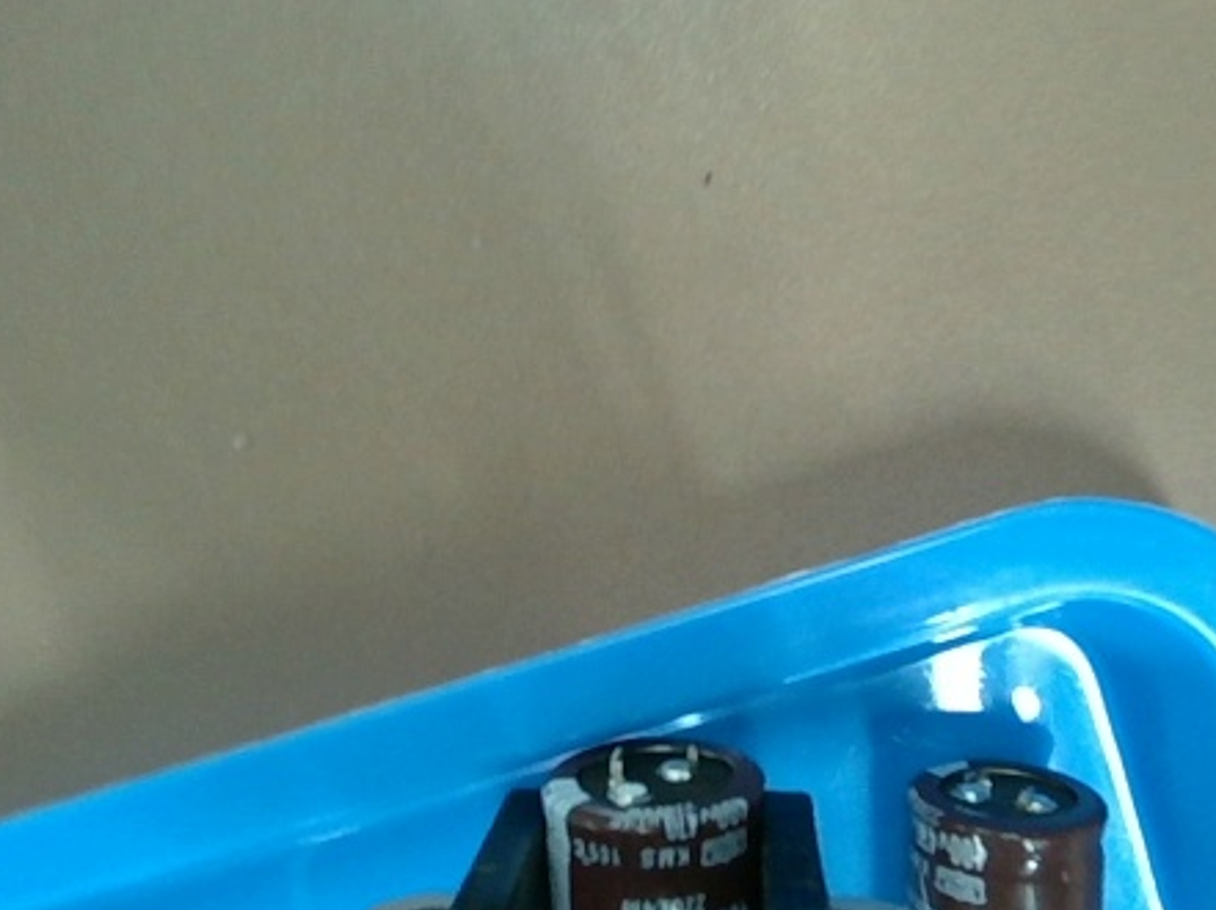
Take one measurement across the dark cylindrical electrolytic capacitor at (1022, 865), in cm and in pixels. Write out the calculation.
Physical size ≈ 2.8 cm
Edges: (911, 865), (1101, 865)
Size in pixels = 1101 - 911 = 190 px
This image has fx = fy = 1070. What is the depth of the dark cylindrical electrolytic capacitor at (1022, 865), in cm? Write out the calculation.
Distance from the camera = focal length × physical size / size in pixels = 1070 × 2.8 / 190 = 15.8 cm
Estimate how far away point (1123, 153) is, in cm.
17.2
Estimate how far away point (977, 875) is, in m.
0.15
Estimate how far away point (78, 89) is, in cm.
17.4
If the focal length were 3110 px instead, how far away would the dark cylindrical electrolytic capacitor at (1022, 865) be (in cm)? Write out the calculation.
Distance from the camera = focal length × physical size / size in pixels = 3110 × 2.8 / 190 = 45.8 cm
